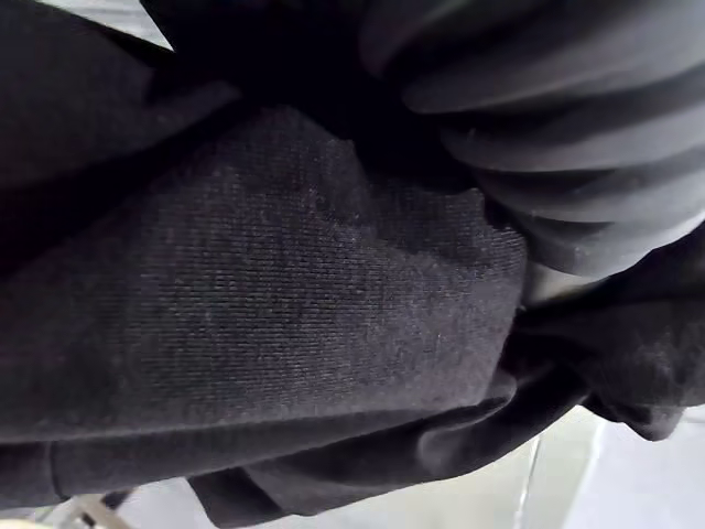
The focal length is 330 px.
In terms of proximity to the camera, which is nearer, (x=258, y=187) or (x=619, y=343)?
(x=258, y=187)

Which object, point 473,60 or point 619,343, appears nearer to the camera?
point 473,60

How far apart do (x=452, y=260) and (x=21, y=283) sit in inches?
2.76

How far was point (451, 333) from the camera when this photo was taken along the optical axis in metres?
0.072

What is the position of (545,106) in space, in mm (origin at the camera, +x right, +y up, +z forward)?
(27, 25, 49)

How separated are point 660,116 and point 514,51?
21 millimetres

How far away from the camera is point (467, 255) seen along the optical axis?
68 mm

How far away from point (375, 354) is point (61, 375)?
0.049 metres

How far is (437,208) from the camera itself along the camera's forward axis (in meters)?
0.066

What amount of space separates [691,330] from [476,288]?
4.8cm

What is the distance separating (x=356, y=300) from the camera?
2.42 inches

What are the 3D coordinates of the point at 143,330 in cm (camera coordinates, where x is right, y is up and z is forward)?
(-3.3, -0.8, 5.1)

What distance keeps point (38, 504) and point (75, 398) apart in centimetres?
3.5

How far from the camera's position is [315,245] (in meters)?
0.059

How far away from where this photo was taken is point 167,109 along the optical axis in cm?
5.4

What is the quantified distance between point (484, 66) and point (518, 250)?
0.125 ft

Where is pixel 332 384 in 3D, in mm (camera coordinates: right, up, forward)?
(-6, -21, 63)

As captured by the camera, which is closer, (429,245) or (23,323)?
(23,323)

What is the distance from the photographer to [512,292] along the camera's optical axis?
75mm

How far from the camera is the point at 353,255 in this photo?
0.201 ft

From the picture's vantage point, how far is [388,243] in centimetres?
6.4
